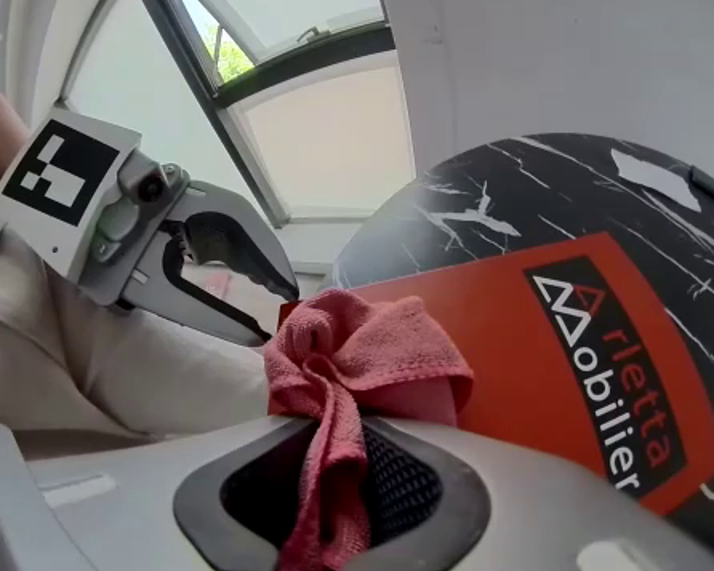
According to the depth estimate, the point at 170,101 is 38 inches from the camera.
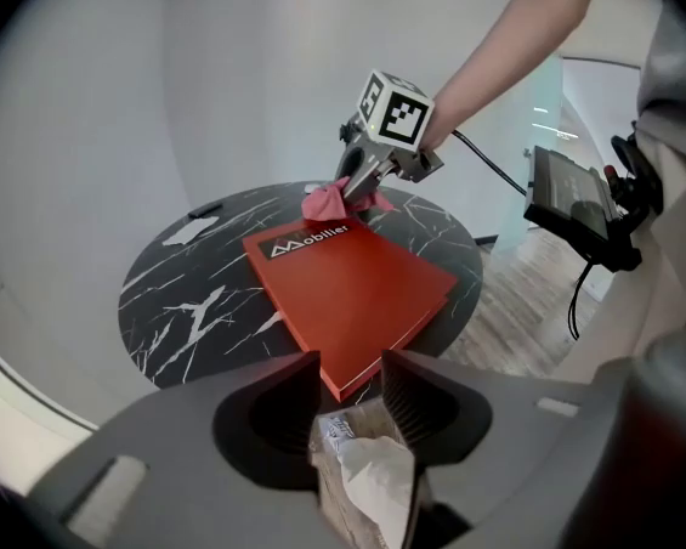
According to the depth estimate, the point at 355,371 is 5 inches from the camera.
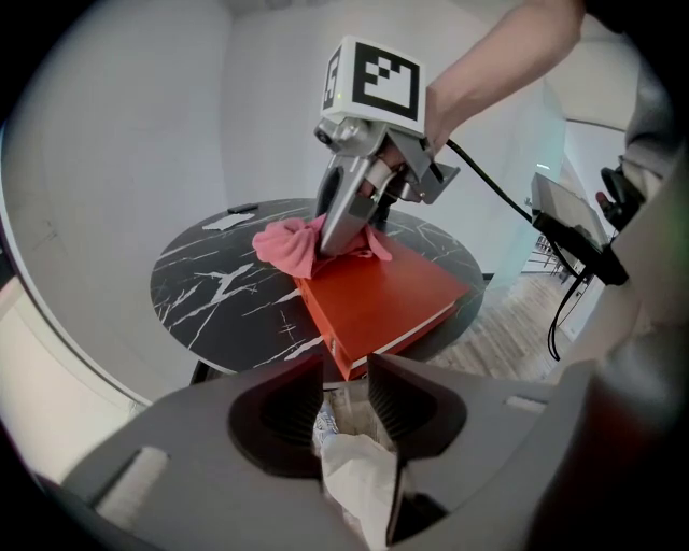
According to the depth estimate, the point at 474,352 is 31 inches from the camera.
